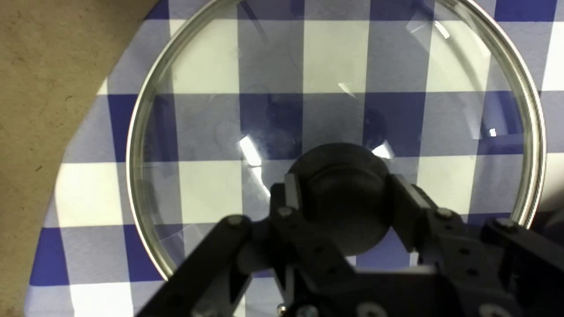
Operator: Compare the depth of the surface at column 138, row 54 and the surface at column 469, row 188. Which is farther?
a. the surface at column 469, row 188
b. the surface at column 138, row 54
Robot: a. the surface at column 469, row 188
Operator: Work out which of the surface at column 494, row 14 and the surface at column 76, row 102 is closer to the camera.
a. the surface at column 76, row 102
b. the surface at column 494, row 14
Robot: b. the surface at column 494, row 14
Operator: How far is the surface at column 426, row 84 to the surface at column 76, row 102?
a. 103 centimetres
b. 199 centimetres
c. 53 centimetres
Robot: a. 103 centimetres
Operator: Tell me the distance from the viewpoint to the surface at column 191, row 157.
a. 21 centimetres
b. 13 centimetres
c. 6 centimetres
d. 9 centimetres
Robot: a. 21 centimetres
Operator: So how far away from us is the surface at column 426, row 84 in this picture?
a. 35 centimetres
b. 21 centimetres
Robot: b. 21 centimetres
